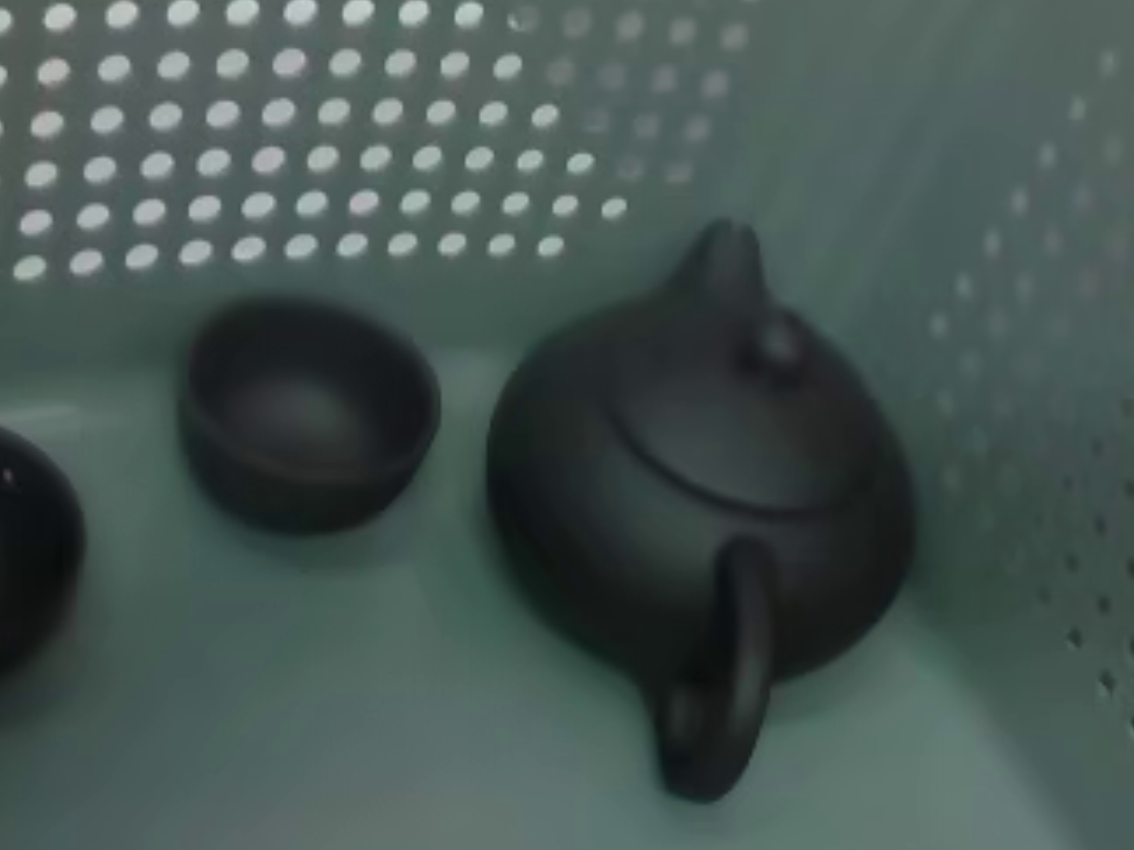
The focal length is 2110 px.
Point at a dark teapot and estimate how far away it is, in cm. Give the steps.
Position in the image: (701, 487)
Opposite edges: (578, 324), (820, 662)
Span in the image = sqrt((820 - 578)^2 + (662 - 324)^2) = 416 px
True span: about 8.3 cm
Distance = focal length * true span / span in the image = 2110 * 8.3 / 416 = 42.1 cm
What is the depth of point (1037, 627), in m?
0.410
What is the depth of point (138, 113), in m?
0.359
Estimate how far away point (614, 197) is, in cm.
42.1
